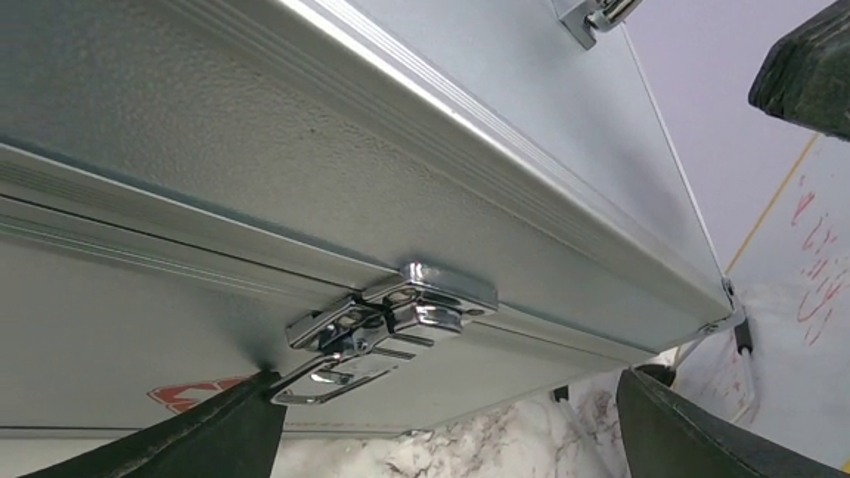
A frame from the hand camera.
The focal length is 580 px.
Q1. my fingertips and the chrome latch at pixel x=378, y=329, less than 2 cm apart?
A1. No

